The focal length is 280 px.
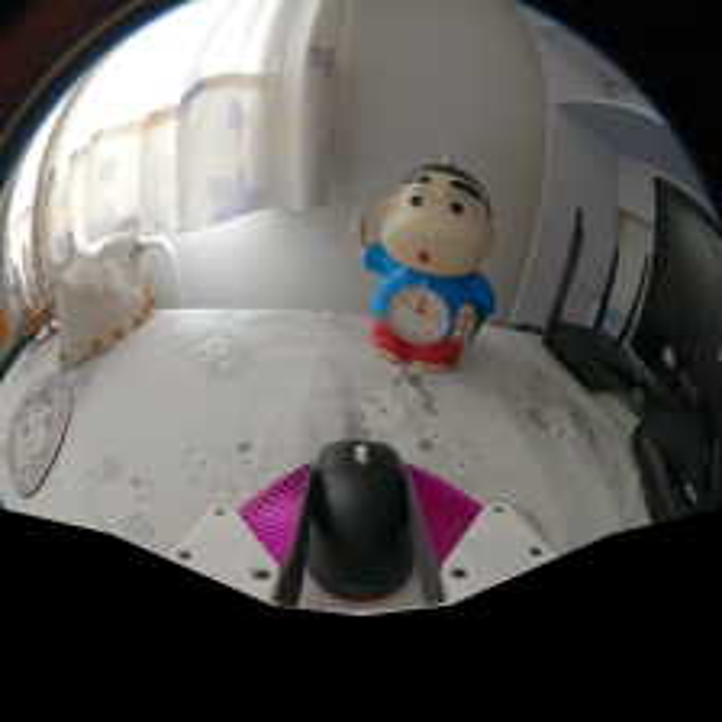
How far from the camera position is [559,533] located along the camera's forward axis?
15.5 cm

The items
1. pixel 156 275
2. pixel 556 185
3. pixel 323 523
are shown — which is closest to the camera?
pixel 323 523

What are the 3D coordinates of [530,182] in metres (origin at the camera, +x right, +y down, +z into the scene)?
(0.376, -0.397, 0.444)

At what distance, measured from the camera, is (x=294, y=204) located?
0.46 meters

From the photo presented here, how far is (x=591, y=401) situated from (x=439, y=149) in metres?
0.54

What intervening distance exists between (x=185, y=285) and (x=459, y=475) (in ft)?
2.50

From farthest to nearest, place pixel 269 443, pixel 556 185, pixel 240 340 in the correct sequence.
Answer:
pixel 556 185
pixel 240 340
pixel 269 443

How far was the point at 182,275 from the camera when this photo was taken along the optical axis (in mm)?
620

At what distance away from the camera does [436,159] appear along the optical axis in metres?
0.46

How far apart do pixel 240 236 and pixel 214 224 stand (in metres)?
0.17

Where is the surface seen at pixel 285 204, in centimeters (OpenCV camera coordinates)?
(-14.9, -30.4, 47.8)

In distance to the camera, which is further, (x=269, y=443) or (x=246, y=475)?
(x=269, y=443)

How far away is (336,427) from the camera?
24.1 cm

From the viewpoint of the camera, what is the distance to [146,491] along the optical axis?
15.6 cm

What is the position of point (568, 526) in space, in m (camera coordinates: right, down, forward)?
(0.182, 0.146, 0.158)

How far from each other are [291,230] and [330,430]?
499 millimetres

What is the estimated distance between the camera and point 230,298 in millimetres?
666

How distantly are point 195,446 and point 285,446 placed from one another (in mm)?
82

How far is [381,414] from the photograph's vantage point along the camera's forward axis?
0.26 m

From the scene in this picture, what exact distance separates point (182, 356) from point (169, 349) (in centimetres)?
3.1

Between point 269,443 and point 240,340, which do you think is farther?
point 240,340

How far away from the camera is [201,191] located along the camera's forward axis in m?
0.36

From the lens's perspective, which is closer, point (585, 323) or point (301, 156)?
point (301, 156)
